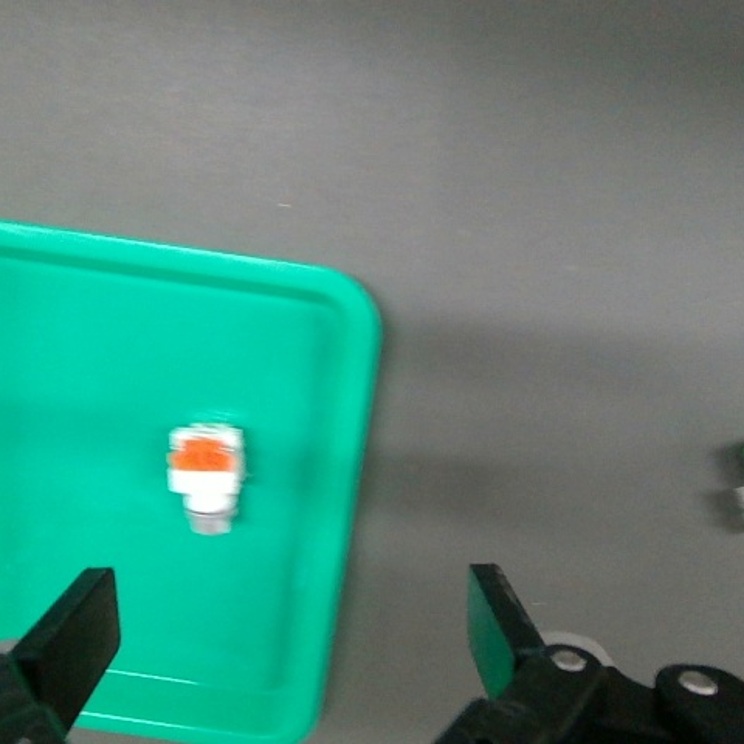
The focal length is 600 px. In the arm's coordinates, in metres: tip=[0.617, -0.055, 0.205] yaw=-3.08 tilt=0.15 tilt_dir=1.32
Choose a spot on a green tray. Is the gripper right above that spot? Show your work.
Green tray: at (61, 347)
Where the gripper would land: (330, 411)
Error right in the image ~ -0.164 m
Error up in the image ~ 0.035 m
Image right, in the arm's axes = (cos(yaw), sin(yaw)) = (cos(-3.08), sin(-3.08)) = (-0.998, -0.062)
Image up, in the arm's axes = (-sin(yaw), cos(yaw)) = (0.062, -0.998)
Move = error right * image right + error up * image up = -0.164 * (-0.998, -0.062) + 0.035 * (0.062, -0.998) = (0.166, -0.025) m
New position = tip + move = (0.617, -0.055) + (0.166, -0.025) = (0.783, -0.080) m
Length of the move = sqrt(0.166**2 + (-0.025)**2) = 0.168 m
Lined up (within 0.02 m)? 0.168 >= 0.02, so no
